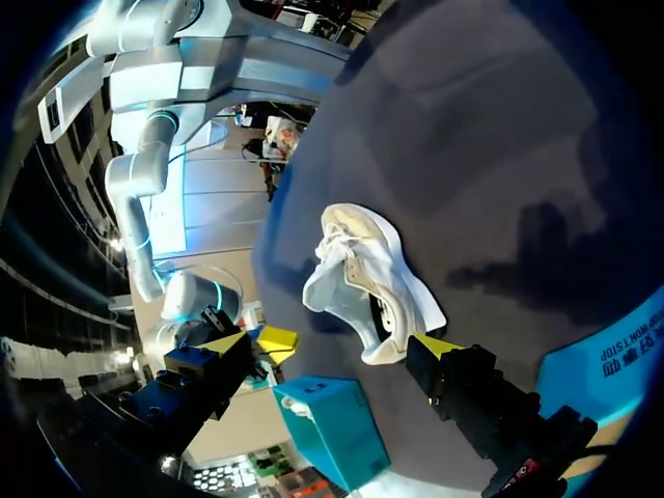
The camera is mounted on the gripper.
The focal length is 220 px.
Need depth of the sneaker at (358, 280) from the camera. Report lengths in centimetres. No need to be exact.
27 centimetres.

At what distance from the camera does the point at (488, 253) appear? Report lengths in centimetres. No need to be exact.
Around 22 centimetres.

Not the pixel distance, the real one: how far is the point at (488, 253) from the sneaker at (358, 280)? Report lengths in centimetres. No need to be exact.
About 17 centimetres, straight-line.

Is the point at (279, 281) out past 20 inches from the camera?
yep

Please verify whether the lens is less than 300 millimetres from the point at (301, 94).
nope

